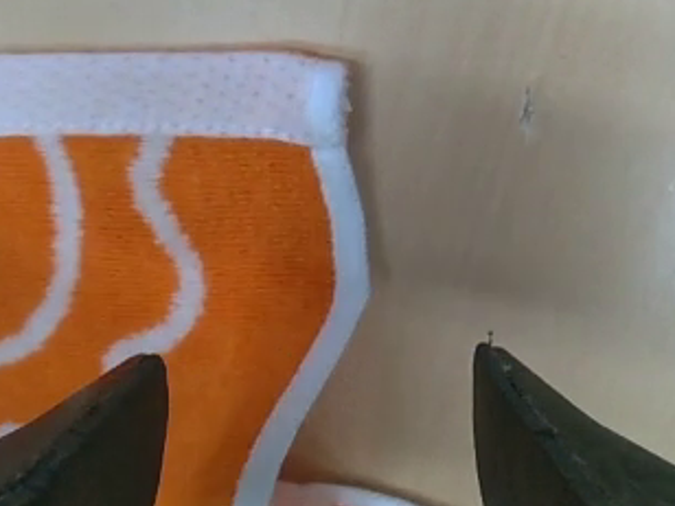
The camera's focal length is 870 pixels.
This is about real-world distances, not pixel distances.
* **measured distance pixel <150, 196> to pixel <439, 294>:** 0.061m
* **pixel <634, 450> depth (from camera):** 0.097m
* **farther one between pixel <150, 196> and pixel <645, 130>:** pixel <150, 196>
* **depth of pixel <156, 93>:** 0.167m
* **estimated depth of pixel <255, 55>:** 0.158m
